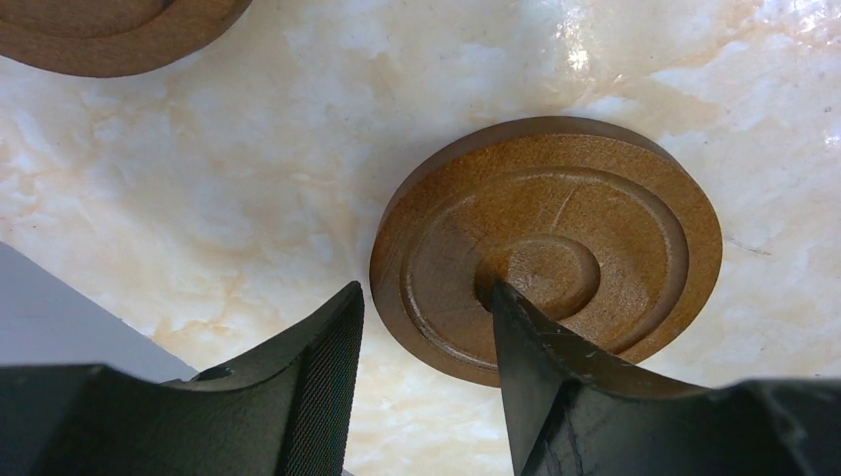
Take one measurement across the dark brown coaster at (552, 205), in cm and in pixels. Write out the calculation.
Real span ≈ 10.6 cm
Edges: (370, 275), (716, 218)
Apparent span = √((716 - 370)² + (275 - 218)²) = 351 px
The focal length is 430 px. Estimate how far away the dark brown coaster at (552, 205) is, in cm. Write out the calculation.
Depth = focal length · real span / apparent span = 430 · 10.6 / 351 = 13.0 cm
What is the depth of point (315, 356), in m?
0.087
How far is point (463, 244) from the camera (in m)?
0.134
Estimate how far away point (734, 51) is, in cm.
10.2
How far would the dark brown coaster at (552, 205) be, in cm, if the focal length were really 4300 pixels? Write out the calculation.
Depth = focal length · real span / apparent span = 4300 · 10.6 / 351 = 129.9 cm
